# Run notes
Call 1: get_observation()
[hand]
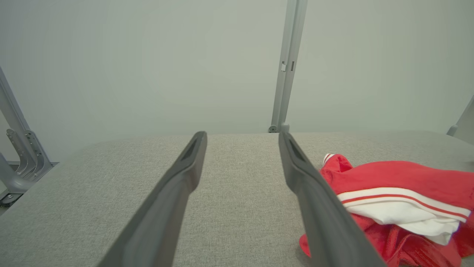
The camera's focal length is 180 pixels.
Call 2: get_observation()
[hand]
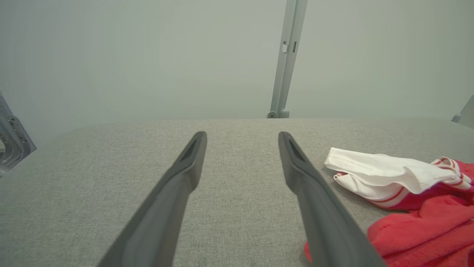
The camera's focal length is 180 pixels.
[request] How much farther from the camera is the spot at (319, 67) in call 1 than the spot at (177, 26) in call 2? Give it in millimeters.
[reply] 147
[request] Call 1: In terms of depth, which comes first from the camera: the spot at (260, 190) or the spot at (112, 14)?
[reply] spot at (260, 190)
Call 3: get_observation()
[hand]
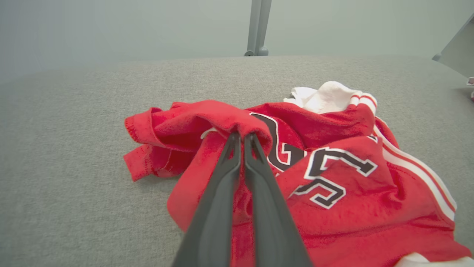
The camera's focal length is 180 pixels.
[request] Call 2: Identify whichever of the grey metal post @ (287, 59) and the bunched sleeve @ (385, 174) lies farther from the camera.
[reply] grey metal post
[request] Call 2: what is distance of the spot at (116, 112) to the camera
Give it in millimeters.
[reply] 660
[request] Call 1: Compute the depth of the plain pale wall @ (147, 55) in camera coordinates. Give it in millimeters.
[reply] 599
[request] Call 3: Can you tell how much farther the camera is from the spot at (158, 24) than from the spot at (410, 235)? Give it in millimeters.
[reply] 396
